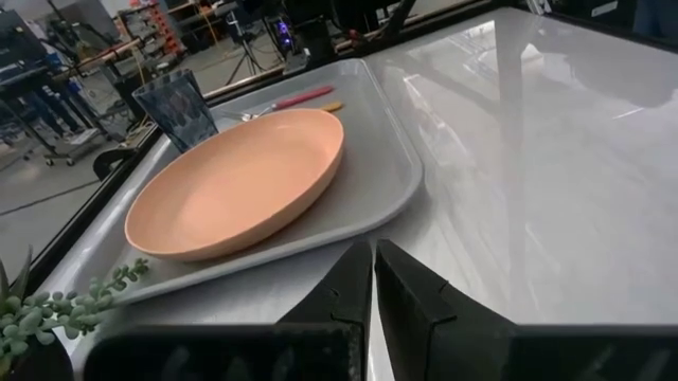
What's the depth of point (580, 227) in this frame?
8.4 inches
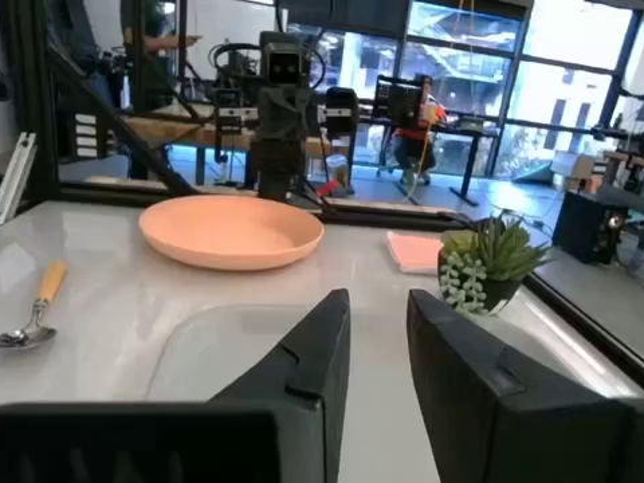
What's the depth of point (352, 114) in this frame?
23.0 inches
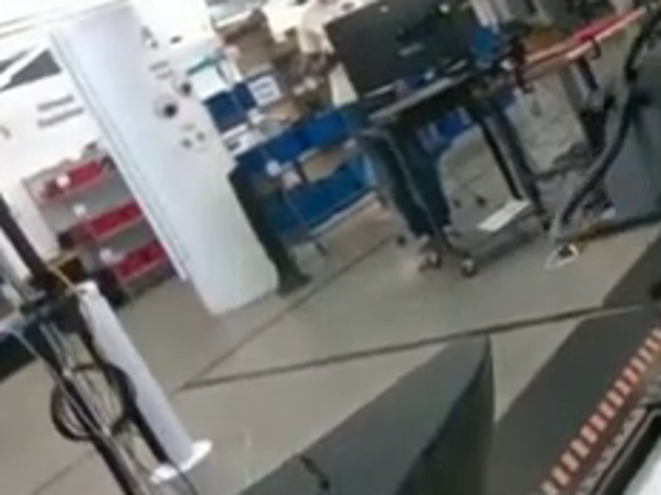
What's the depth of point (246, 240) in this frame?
241.5 inches
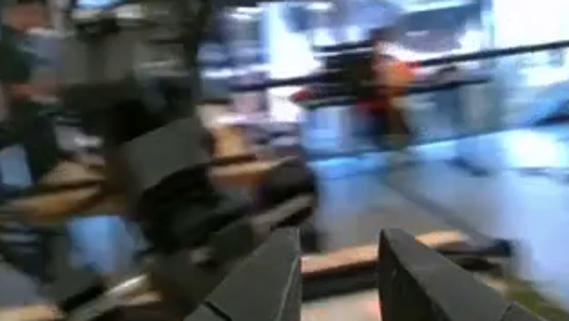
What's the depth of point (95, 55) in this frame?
14.6 inches
